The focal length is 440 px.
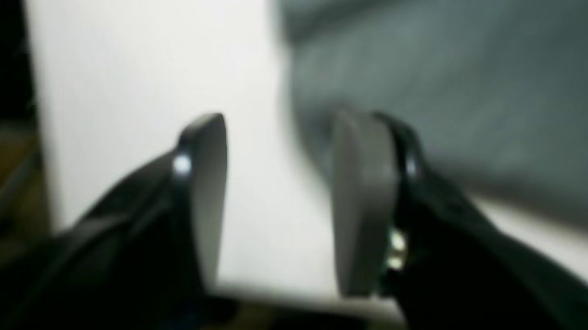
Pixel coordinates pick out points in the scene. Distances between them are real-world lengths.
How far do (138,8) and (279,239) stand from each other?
147mm

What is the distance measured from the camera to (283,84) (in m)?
0.211

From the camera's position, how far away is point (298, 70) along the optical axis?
20.7cm

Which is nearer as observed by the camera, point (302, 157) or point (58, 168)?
point (302, 157)

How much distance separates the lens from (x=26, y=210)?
56.62 inches

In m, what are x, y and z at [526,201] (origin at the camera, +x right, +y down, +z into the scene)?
(0.093, 0.015, 0.177)

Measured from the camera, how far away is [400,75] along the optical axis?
189 mm

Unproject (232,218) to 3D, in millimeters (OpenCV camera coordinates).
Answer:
(-33, 29, 232)

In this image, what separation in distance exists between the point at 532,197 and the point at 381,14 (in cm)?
9.8

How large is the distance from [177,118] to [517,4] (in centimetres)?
16.8

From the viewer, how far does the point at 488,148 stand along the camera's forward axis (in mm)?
180

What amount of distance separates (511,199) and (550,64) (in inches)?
2.14

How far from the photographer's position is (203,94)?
228 millimetres

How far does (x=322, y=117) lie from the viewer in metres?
0.205

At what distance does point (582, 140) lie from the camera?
166 millimetres

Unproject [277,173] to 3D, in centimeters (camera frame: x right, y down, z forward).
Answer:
(-0.9, 0.5, 21.8)

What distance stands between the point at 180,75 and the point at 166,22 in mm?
30

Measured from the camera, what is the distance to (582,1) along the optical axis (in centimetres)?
16.1

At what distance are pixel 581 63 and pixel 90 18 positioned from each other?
0.811 feet

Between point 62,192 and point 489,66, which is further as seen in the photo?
point 62,192
